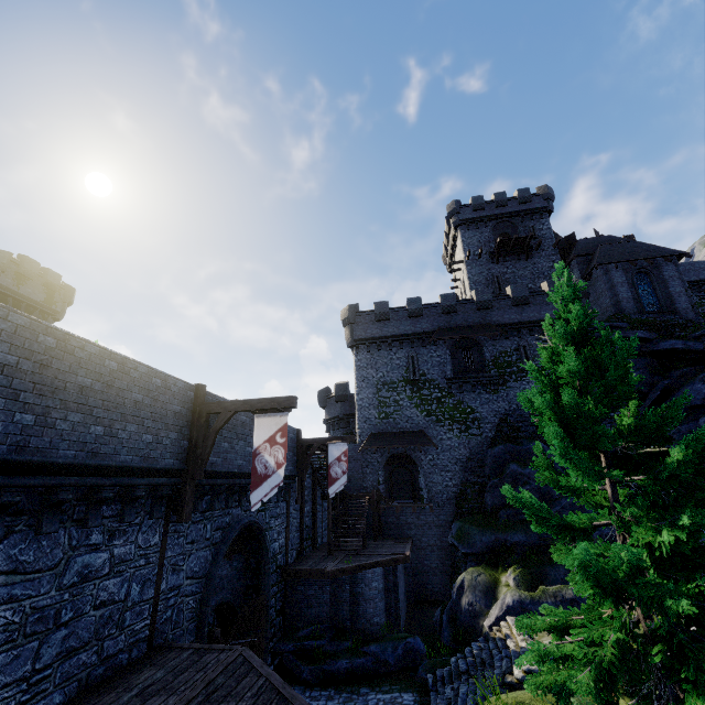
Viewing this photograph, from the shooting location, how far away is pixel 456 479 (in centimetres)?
2728

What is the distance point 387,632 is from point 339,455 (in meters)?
8.61

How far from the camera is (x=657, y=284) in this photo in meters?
29.3

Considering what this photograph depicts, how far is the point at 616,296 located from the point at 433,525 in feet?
79.2

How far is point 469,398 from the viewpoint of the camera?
2917cm

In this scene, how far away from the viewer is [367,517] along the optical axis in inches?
1081

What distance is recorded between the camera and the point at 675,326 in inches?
1082

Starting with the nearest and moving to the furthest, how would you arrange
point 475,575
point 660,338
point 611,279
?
point 475,575
point 660,338
point 611,279

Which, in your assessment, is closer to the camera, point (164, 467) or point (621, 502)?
point (621, 502)

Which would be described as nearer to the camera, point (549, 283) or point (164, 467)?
point (164, 467)

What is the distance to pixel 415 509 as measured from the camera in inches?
958

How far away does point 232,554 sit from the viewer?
15148 mm

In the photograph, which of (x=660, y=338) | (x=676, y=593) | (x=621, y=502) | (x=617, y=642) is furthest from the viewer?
(x=660, y=338)

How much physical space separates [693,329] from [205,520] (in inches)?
1406

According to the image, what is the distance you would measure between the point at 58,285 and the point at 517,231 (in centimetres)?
4890

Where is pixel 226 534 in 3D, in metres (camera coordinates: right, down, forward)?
(-4.63, 6.70, 12.95)

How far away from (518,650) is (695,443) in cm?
1049

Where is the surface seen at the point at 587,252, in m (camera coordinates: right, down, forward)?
(22.81, -9.67, 34.19)

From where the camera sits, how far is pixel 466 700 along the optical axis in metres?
10.7

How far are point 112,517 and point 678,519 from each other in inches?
423

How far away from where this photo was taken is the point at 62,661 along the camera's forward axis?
6973mm

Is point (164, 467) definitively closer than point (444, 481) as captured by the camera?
Yes

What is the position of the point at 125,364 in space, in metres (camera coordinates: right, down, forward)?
(-5.54, 0.28, 8.58)
